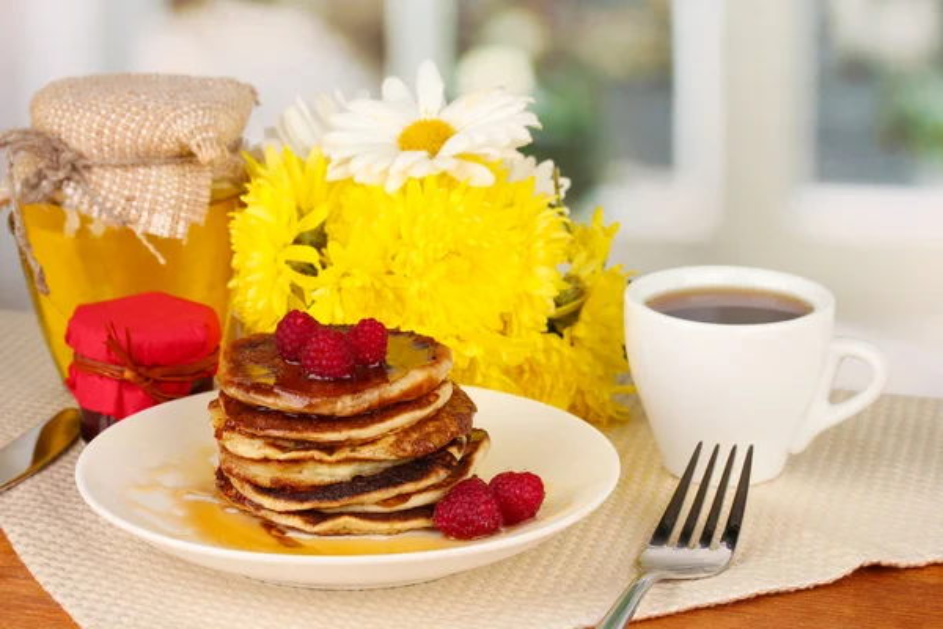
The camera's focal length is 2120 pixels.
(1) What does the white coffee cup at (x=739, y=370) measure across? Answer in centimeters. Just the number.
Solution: 8.5
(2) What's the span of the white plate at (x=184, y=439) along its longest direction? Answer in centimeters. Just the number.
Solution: 20.5
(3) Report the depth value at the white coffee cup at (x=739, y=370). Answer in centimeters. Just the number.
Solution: 84.4
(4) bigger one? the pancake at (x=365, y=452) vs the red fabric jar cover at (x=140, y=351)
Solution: pancake
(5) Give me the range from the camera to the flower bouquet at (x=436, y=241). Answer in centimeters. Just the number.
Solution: 87.3
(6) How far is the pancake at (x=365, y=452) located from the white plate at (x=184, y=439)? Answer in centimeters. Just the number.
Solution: 11.7
